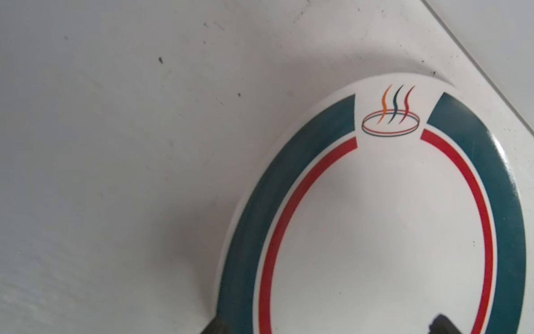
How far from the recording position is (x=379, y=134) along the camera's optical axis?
0.137 m

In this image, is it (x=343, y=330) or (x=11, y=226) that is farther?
(x=343, y=330)

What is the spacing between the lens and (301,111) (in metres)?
0.131

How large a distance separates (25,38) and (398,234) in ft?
0.515

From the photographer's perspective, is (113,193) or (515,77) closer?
(113,193)

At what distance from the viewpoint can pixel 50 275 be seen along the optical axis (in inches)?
4.33

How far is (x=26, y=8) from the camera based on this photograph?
0.105 metres

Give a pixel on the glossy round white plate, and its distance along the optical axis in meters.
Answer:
(374, 268), 0.140 meters

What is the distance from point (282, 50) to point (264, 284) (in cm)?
9.2

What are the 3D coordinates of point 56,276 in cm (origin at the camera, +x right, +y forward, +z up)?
(-6.3, 11.0, -3.2)

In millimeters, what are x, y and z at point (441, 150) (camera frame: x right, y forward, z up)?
(94, 147, 8)

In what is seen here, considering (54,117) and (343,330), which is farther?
(343,330)

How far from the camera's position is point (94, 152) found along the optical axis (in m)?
0.112

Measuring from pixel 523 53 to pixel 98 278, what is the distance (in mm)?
195

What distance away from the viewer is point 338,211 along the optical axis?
0.134 meters

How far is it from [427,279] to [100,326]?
0.468 ft

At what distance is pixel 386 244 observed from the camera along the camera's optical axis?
14.1 cm

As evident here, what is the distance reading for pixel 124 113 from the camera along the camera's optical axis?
0.371 ft
